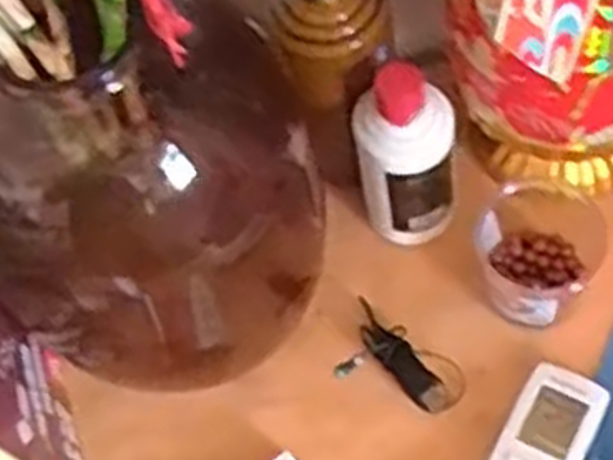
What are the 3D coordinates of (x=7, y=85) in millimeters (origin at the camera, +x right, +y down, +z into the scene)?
(-142, -69, 563)

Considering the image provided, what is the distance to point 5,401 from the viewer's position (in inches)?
25.03

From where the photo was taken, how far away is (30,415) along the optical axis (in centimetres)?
66.5

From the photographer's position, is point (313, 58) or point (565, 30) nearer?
point (565, 30)

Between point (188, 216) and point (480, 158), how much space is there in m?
0.281

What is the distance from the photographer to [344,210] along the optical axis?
2.600ft

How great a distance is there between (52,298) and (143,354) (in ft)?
0.286

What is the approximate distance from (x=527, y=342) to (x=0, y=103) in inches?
14.28

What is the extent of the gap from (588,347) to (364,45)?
0.246 metres

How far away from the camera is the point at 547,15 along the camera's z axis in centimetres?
54.8

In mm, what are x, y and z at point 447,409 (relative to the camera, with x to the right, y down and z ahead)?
(91, 116, 730)

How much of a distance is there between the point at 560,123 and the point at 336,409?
231 mm

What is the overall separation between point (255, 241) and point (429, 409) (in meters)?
0.176

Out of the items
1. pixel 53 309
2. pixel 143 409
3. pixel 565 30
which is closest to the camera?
pixel 565 30

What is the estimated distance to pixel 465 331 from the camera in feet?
2.472

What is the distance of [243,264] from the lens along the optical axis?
65.5cm

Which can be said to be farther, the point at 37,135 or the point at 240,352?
the point at 240,352

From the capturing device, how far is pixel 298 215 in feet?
2.211

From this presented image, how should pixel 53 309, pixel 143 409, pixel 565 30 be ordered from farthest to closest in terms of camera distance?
pixel 143 409
pixel 53 309
pixel 565 30

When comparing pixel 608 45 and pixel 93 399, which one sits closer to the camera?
pixel 608 45

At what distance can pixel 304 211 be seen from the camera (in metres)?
0.677

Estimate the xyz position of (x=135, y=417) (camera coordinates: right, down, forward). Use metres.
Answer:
(-0.109, 0.120, 0.741)

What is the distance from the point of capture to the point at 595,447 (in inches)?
27.44
